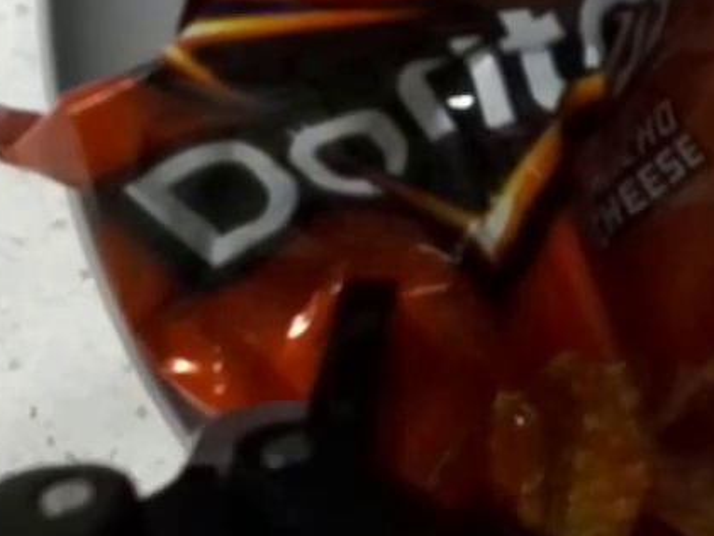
1. Camera-to-spot at x=168, y=182 range?
A: 15.0 centimeters
B: 8.2 centimeters
A
2. Compute the depth of the spot at x=686, y=351 in camera coordinates.
A: 6.9 centimeters
B: 26.4 centimeters
C: 16.9 centimeters
D: 10.8 centimeters
C
3. what depth is the spot at x=343, y=289 at
A: 15.1 centimeters
B: 24.8 centimeters
C: 40.8 centimeters
D: 9.2 centimeters
A
